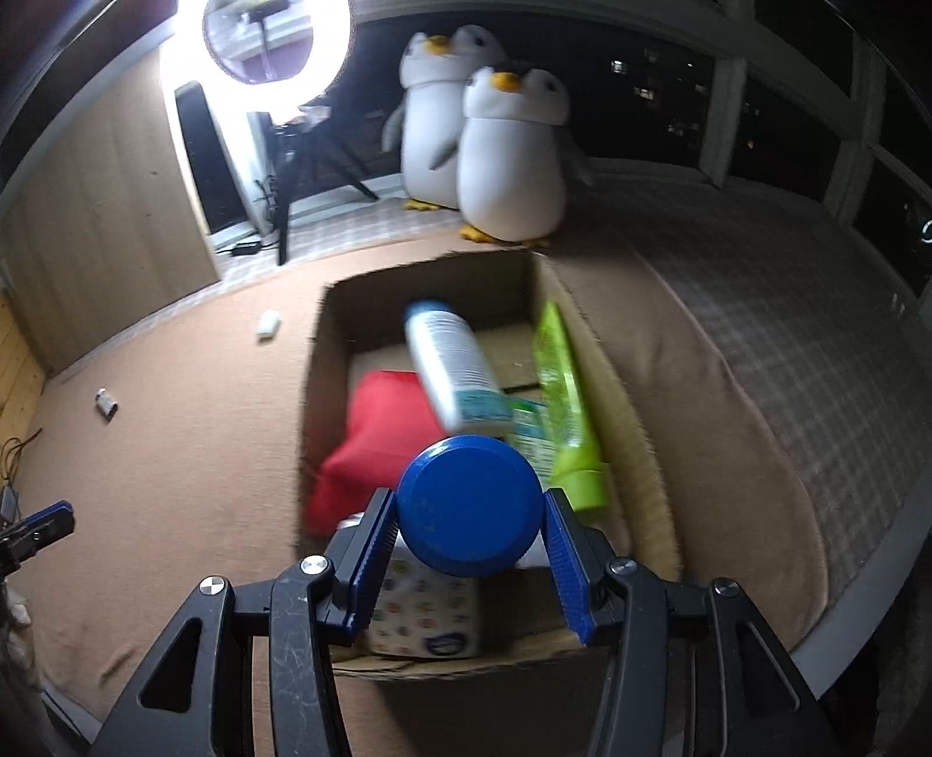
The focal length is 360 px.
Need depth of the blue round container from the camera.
109 millimetres

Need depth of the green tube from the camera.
165 millimetres

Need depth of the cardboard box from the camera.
288 millimetres

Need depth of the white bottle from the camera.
188 millimetres

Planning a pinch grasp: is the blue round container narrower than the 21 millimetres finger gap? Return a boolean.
False

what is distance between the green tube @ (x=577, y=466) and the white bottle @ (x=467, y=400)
66 millimetres

